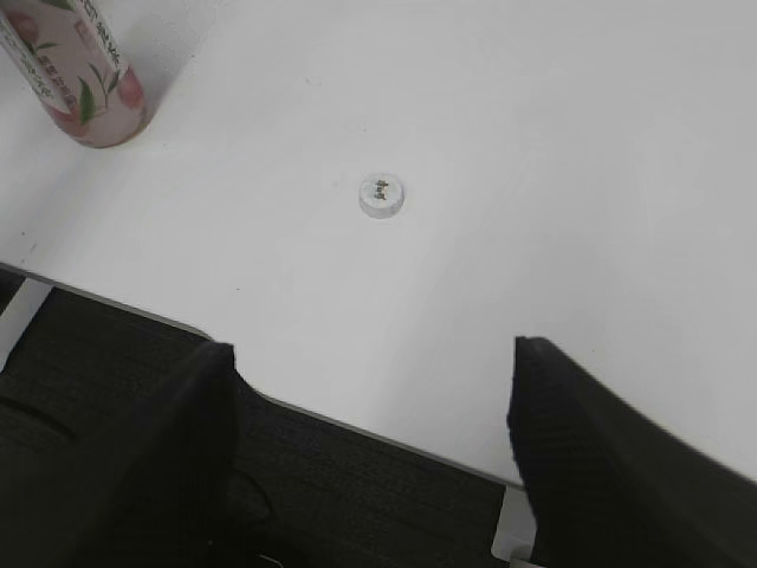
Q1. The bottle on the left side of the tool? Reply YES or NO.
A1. YES

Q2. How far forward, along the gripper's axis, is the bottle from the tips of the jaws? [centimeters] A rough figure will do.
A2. 28

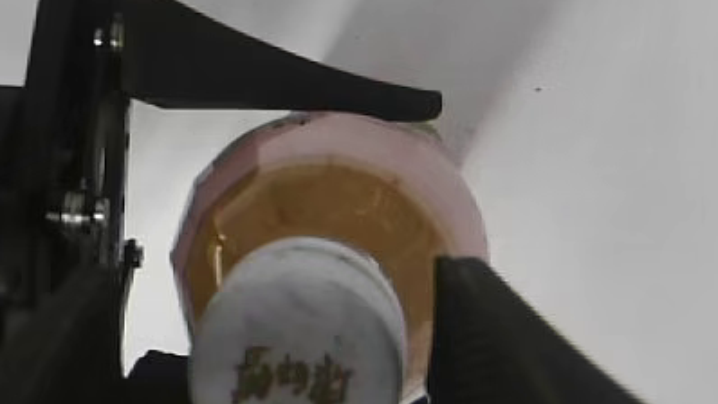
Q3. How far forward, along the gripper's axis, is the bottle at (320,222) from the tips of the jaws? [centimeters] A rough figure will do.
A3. 3

